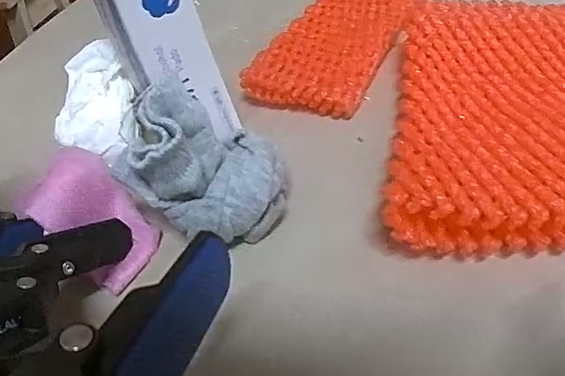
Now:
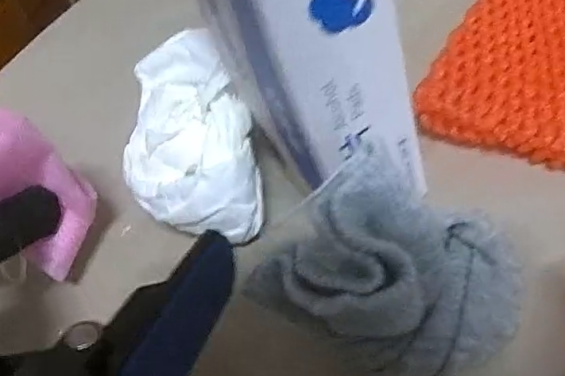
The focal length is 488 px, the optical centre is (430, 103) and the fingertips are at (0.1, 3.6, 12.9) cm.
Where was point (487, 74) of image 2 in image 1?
[293, 58]
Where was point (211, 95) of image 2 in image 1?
[110, 77]
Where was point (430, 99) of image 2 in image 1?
[250, 76]
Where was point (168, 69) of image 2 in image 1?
[85, 63]
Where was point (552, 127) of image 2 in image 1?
[329, 87]
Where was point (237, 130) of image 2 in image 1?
[125, 97]
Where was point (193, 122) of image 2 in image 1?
[98, 96]
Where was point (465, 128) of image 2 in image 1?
[273, 94]
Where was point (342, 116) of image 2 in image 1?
[169, 69]
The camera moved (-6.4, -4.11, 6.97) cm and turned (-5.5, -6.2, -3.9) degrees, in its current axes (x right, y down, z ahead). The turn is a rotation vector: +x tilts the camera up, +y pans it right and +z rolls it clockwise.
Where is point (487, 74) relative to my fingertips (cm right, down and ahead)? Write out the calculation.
Same point in image 1: (293, 58)
Lens distortion: small
With the camera's turn undone = (293, 58) rotated by (5.5, 6.2, 3.9) degrees = (352, 4)
Disparity in x = 352 − 487 = -135 px
Pixels from centre = 352 − 430 = -78 px
Depth = (focal length × move right − pixels from centre × move ahead) / disparity = (488 × (-6.4) − (-78) × 6.97) / (-135) = (-3123.2 − (-543.66)) / (-135) = -2579.54 / (-135) = 19.1 cm
Right of the camera = (x − centre x) × depth / focal length = (487 − 430) × 19.1 / 488 = 2.2 cm
Down from the camera = (y − centre y) × depth / focal length = (74 − 103) × 19.1 / 488 = -1.1 cm
Offset = (right, down, depth) − fingertips = (2.2, -1.1, 19.1) − (0.1, 3.6, 12.9) = (2.1, -4.7, 6.2) cm
Between the fingers? no
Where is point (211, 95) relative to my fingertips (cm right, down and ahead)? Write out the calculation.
Same point in image 1: (110, 77)
Lens distortion: too large to triangulate
Estimated depth ≈ 15.1 cm
Right of the camera ≈ -7.3 cm
Down from the camera ≈ -0.2 cm
Offset = (right, down, depth) − fingertips = (-7.3, -0.2, 15.1) − (0.1, 3.6, 12.9) = (-7.4, -3.8, 2.2) cm
Between the fingers? no
